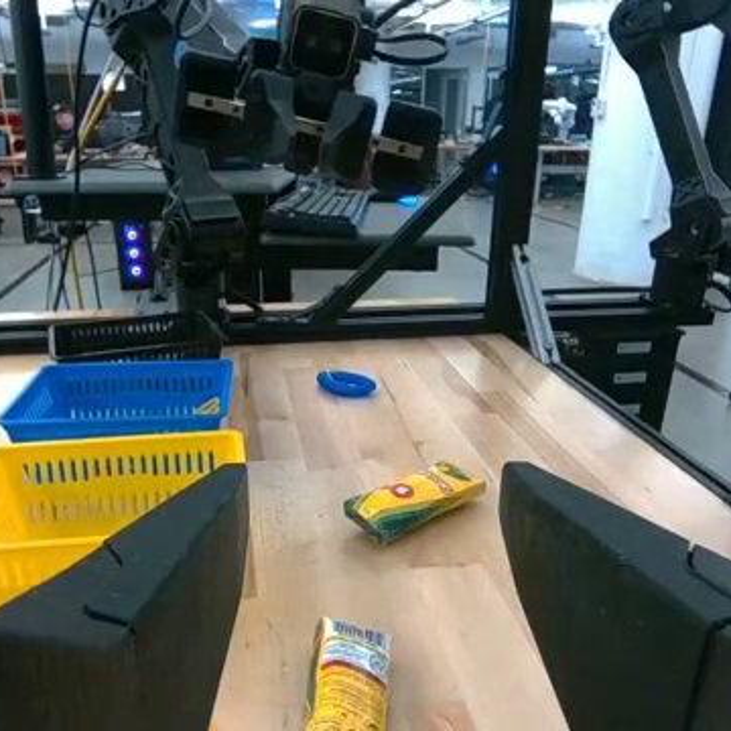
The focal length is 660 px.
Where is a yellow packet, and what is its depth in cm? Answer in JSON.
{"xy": [352, 648], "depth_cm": 28.7}
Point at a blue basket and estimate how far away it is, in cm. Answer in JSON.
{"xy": [86, 399], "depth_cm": 53.2}
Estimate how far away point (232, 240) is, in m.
0.720
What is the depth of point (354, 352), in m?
0.734
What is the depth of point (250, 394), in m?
0.621
